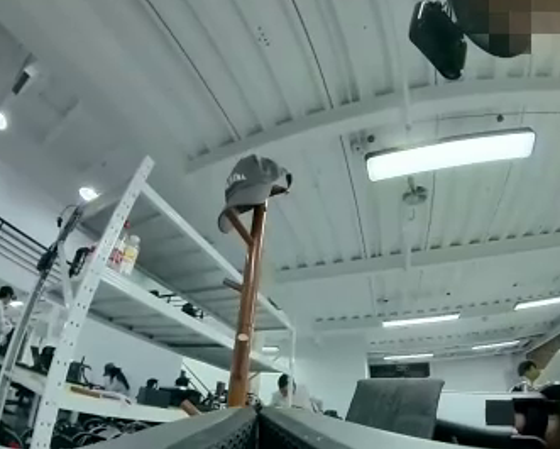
Q: closer to camera: the spot at pixel column 330, row 322 or the spot at pixel column 401, row 126?
A: That would be the spot at pixel column 401, row 126.
Q: In this photo, does the cap at column 258, row 175 lie less than 0.45 metres from the point the shot was taken from? Yes or no?
A: No
Q: Answer this for the image: the spot at pixel column 65, row 231 closer to the camera than the spot at pixel column 158, row 72? Yes or no?
A: Yes
Q: What's the camera depth reading for the spot at pixel column 483, row 353? Give it in m.
A: Roughly 4.44 metres from the viewpoint.
Q: Find the distance between the spot at pixel column 454, row 217 and the camera. Give it in m.
A: Depth: 2.49 metres.
Q: What's the range from the camera to the spot at pixel column 452, row 260? Give it in m.
A: About 2.78 metres.
Q: Checking: how far is the spot at pixel column 65, row 231 from the cap at column 258, row 175? Give it in m.
A: I'd say 1.14 metres.
